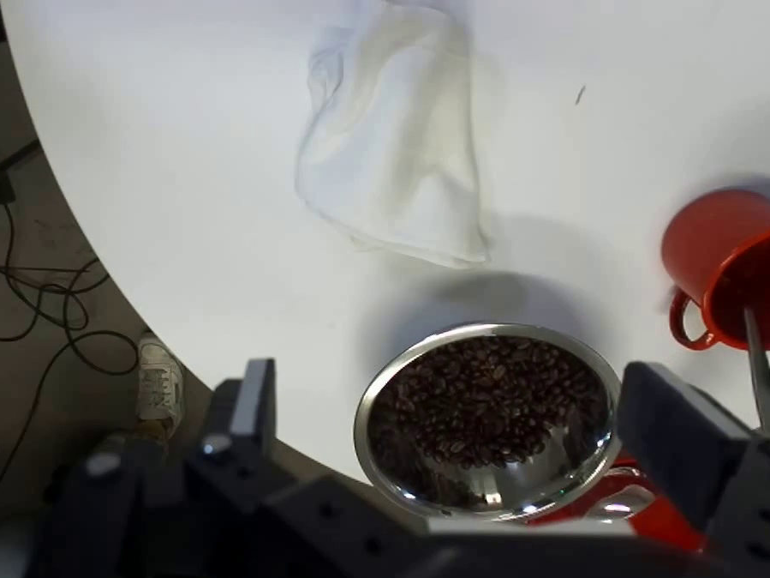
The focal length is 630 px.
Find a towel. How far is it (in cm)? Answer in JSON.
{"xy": [385, 161], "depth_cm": 41.7}
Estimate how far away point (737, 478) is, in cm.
10.4
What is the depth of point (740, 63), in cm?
41.9
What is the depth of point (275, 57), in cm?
42.1
